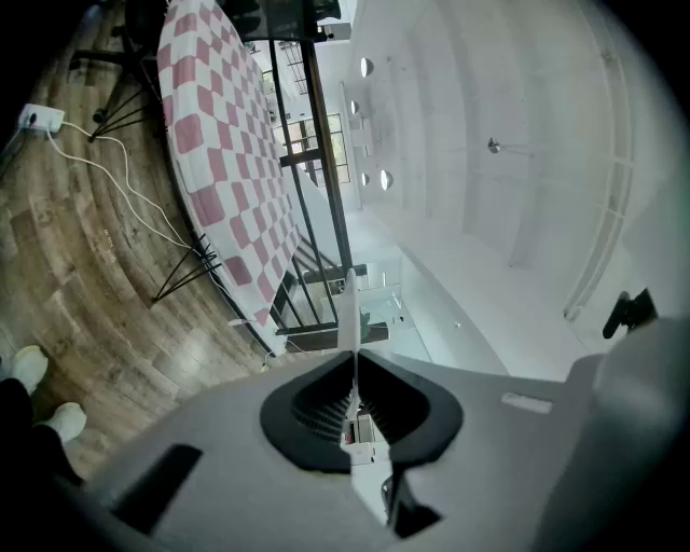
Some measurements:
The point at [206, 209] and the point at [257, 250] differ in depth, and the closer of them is the point at [206, 209].
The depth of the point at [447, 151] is 294.2 cm.
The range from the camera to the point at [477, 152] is 225.8 cm.
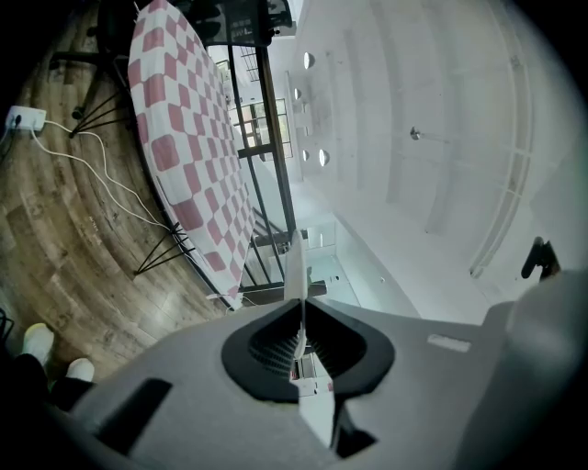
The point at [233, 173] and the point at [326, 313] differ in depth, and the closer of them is the point at [326, 313].
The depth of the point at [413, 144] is 218.4 cm.
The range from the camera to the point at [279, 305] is 9.6 cm.
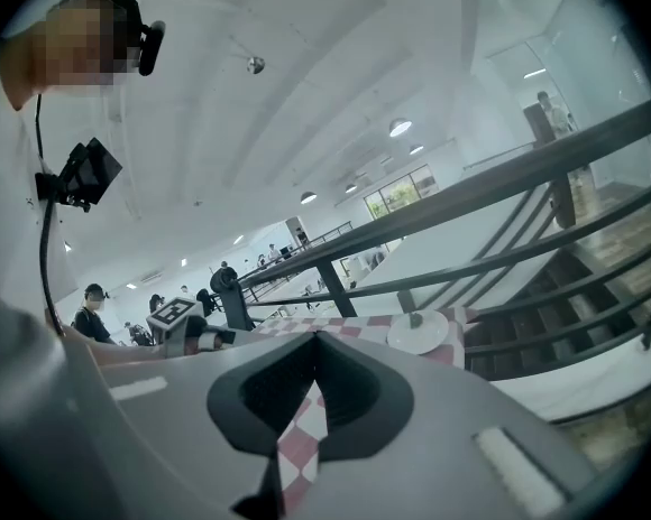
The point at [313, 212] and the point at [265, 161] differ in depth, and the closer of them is the point at [265, 161].
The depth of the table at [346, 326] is 59.9 cm.
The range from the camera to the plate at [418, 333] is 38.1 cm.
